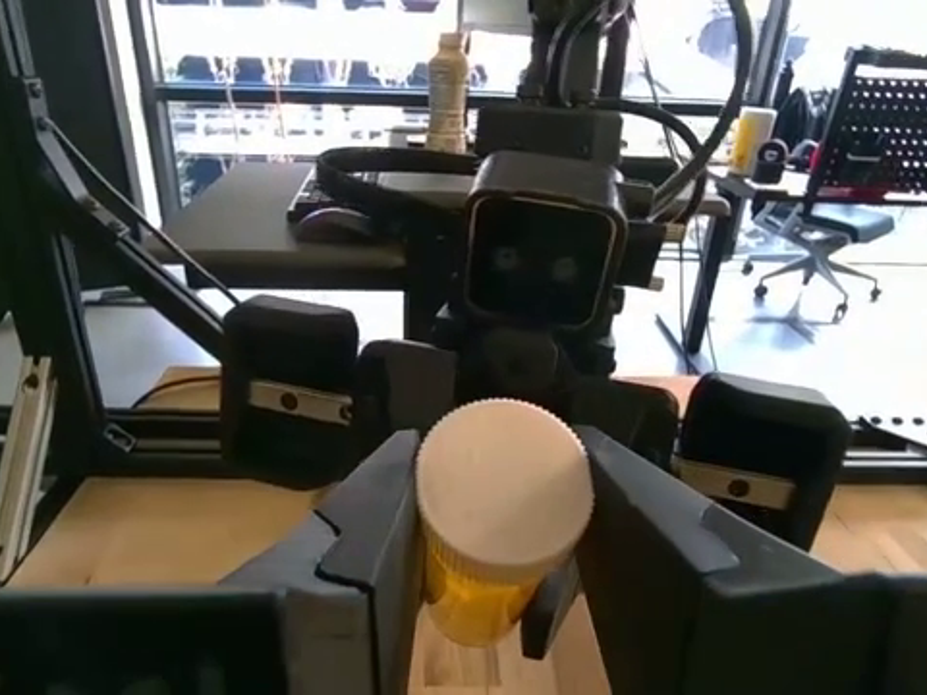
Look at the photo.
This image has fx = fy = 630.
<question>Before I do anything, I need to know how wide the cap at pixel (501, 473) is. In cm, please. Return JSON.</question>
<answer>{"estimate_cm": 2.4}</answer>
<question>What depth would a depth sensor at the camera report for the cap at pixel (501, 473) (cm)? Return JSON.</question>
<answer>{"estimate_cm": 8.7}</answer>
